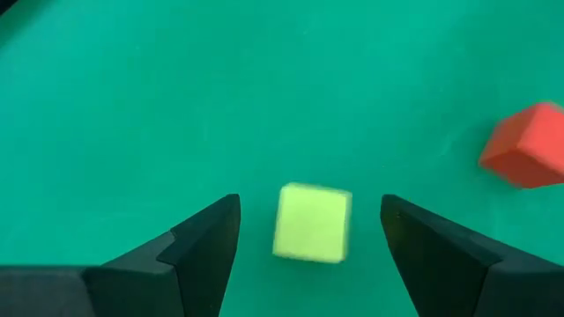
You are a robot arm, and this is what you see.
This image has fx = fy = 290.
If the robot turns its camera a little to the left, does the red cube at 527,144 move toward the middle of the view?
No.

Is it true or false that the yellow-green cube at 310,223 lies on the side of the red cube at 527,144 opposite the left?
False.

